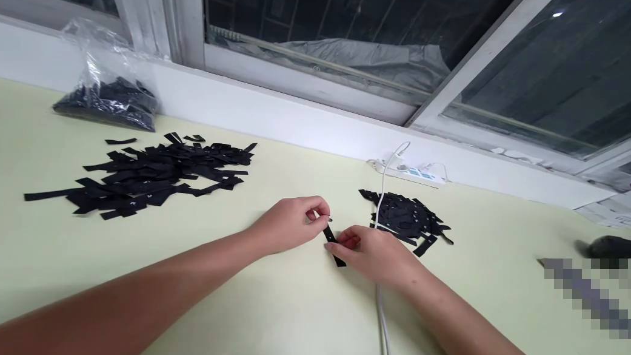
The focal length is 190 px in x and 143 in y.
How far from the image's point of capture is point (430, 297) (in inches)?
7.29

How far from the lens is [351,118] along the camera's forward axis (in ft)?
1.861

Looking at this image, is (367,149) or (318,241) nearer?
(318,241)

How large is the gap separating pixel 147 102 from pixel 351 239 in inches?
23.03

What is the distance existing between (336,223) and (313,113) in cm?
38.8

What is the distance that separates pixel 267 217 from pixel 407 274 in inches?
7.22

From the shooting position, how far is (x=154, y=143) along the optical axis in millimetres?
397

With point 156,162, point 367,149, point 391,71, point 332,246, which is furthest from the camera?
point 391,71

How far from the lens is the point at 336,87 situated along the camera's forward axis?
23.81 inches

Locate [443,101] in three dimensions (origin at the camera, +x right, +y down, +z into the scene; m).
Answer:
(0.355, -0.280, 0.588)

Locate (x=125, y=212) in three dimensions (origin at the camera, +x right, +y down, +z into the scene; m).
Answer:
(-0.258, 0.062, 0.246)

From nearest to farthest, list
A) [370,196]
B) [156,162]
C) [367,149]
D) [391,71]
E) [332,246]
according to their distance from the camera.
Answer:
[332,246] → [156,162] → [370,196] → [367,149] → [391,71]

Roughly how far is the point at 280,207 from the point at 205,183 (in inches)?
6.91

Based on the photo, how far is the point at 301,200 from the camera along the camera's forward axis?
0.847ft

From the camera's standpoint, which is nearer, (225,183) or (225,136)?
(225,183)

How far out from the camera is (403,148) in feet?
1.867

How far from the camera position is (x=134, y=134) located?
40.2cm

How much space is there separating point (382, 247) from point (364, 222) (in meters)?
0.142

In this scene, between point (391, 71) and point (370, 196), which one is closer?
point (370, 196)

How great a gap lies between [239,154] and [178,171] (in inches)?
5.61

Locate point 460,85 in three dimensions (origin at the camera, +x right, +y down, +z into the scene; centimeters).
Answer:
(37.2, -31.2, 54.9)

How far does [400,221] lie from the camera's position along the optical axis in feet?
1.310

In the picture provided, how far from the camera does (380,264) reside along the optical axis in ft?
0.722
